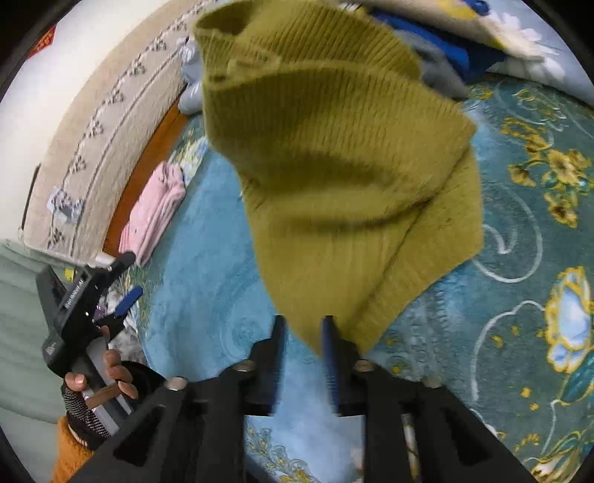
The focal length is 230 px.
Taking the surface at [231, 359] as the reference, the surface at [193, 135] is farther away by 39.1 cm.
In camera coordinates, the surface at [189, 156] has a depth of 63.6 cm.
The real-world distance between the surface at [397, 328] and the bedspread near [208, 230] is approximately 37.7 cm.
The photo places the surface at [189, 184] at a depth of 55.8 cm.
